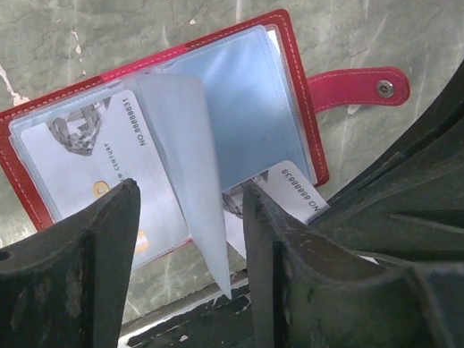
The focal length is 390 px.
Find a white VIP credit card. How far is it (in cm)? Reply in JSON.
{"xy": [89, 149], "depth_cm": 18.1}
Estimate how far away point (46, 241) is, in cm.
8.6
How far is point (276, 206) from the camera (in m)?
0.114
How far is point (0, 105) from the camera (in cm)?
17.8
